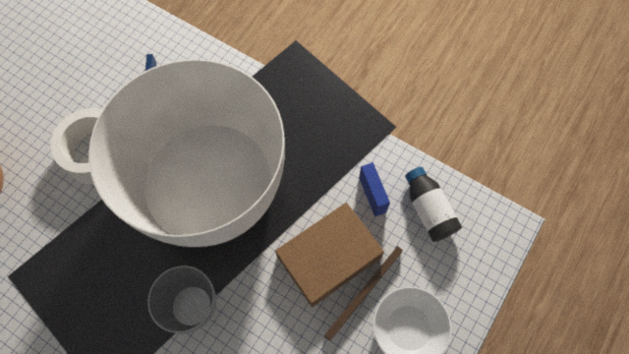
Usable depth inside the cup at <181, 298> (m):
0.063 meters
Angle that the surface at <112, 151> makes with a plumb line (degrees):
8°
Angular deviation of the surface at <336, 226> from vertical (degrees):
90°
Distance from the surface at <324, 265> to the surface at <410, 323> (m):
0.142 meters
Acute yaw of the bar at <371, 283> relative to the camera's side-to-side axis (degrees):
50°
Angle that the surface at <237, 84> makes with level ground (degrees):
85°
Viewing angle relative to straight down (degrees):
21°
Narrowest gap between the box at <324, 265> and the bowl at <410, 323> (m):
0.047 meters
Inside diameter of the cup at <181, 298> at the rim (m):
0.082 meters
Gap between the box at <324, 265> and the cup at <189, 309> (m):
0.094 meters
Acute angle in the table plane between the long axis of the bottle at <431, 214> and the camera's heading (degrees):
22°
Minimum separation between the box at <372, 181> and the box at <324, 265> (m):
0.029 meters
